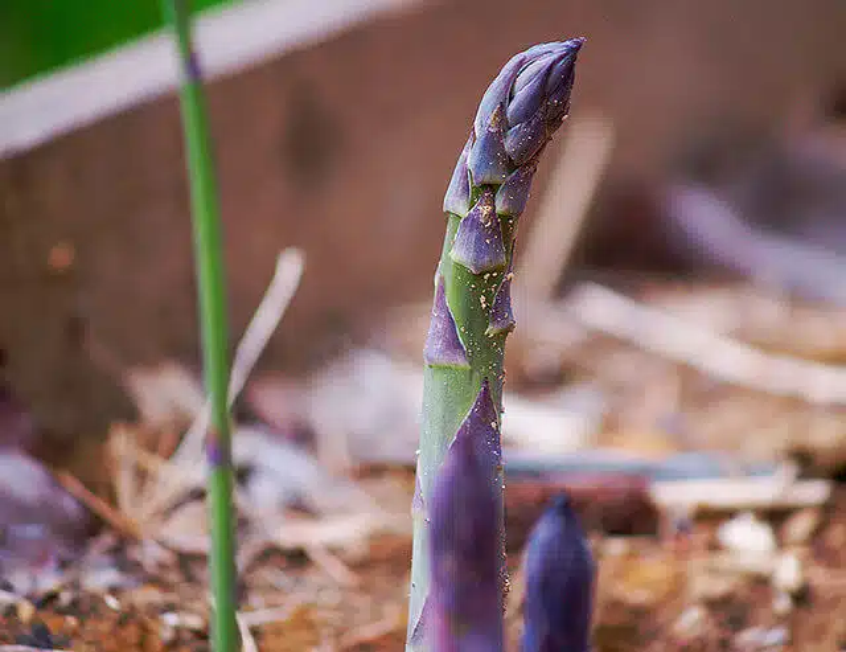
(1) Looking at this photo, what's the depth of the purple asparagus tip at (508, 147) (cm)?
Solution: about 26 cm
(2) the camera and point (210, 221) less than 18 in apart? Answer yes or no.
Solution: yes
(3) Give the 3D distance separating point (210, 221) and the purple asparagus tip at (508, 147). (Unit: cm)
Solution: about 5 cm
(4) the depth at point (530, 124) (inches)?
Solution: about 10 in
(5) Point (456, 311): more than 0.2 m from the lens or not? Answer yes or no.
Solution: yes
